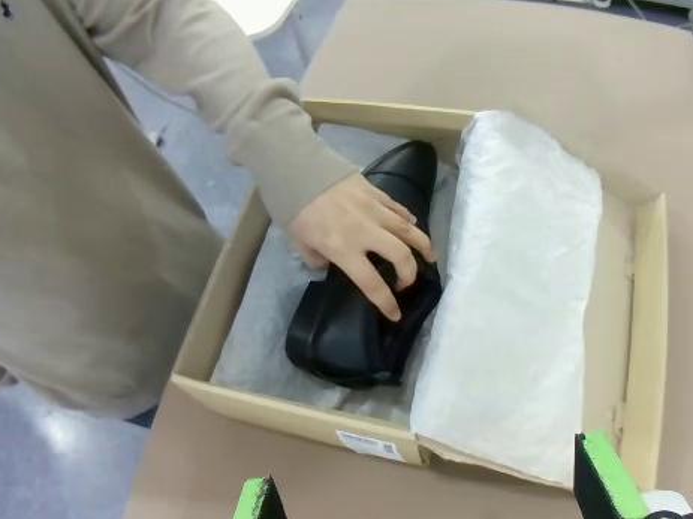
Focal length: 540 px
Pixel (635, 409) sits 44.8 centimetres from the camera.
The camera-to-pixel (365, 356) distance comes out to 43.2 centimetres.
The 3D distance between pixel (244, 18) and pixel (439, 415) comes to 81.2 centimetres.
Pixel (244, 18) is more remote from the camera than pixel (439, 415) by 53.8 centimetres.
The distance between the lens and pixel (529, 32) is 76.3 centimetres.
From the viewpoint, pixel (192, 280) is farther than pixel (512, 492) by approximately 20.7 centimetres.
